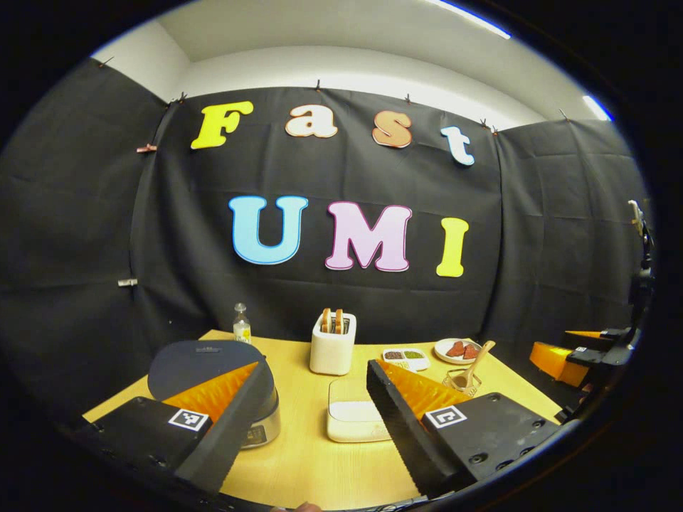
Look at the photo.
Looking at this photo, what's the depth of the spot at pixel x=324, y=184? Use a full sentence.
The camera is separated from the spot at pixel x=324, y=184 by 89.6 centimetres.
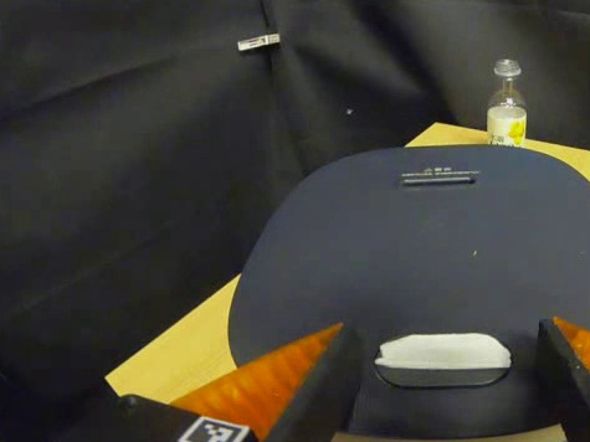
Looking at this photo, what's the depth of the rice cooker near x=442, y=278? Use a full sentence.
The camera is separated from the rice cooker near x=442, y=278 by 17.4 centimetres.
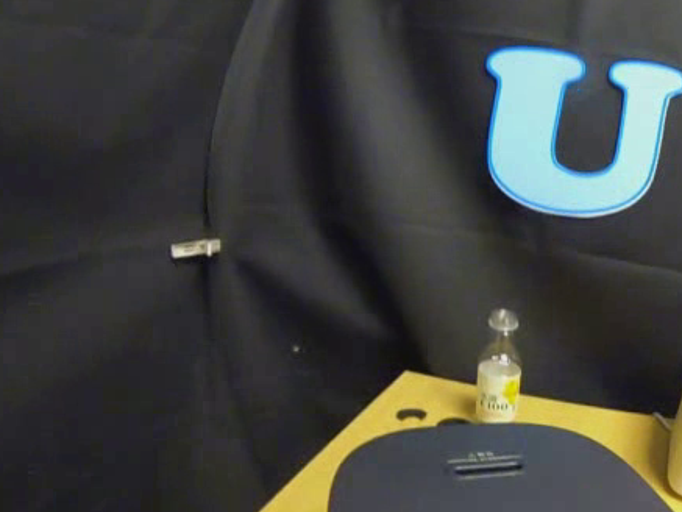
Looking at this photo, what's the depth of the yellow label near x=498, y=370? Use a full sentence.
The camera is separated from the yellow label near x=498, y=370 by 64.6 centimetres.
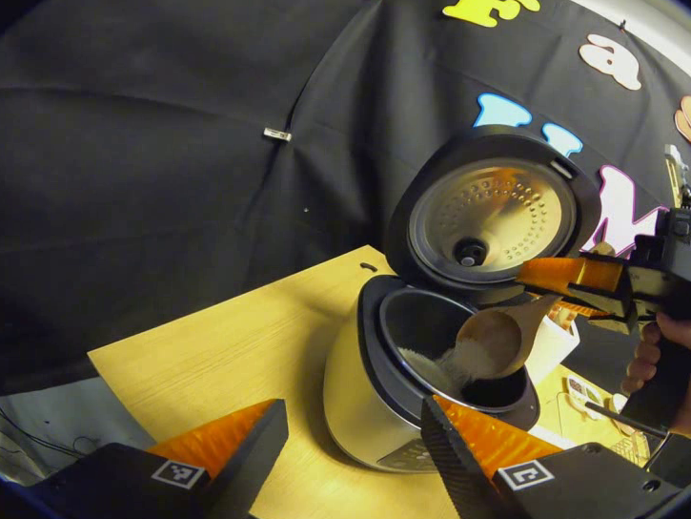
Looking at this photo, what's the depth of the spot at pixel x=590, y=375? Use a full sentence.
The camera is separated from the spot at pixel x=590, y=375 by 69.3 centimetres.
